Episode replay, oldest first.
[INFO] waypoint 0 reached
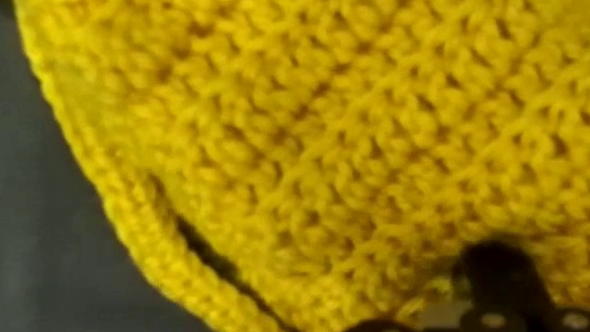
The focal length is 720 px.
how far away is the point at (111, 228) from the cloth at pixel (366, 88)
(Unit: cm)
7.2 cm
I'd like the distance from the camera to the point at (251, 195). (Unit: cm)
15.9 cm
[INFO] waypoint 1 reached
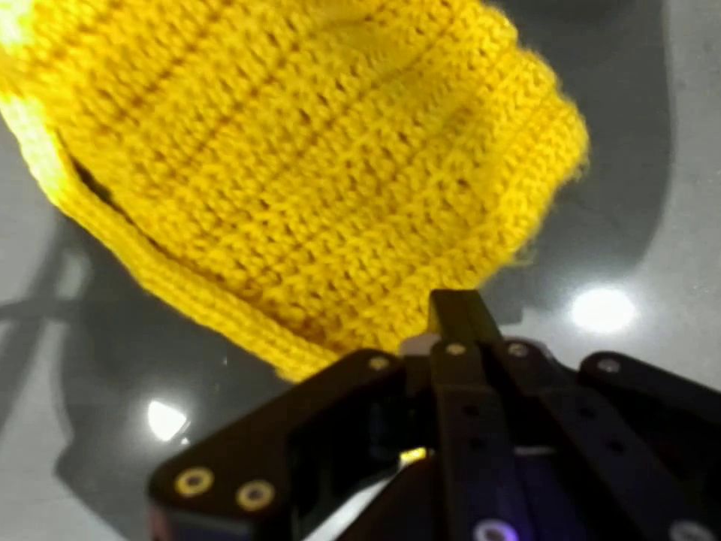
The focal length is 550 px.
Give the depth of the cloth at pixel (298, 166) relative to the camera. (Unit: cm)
18.3 cm
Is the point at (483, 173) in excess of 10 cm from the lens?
yep
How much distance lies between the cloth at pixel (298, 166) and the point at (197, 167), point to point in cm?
3.3 cm
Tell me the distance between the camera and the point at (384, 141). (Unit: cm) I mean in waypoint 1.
18.1 cm
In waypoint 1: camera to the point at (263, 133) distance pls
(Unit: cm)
18.1 cm
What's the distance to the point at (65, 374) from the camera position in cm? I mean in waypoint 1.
20.3 cm
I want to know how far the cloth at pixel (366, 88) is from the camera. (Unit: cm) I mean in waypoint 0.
15.4 cm
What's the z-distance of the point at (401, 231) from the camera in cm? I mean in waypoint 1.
18.6 cm
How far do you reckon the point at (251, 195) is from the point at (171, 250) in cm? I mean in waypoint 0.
2.5 cm
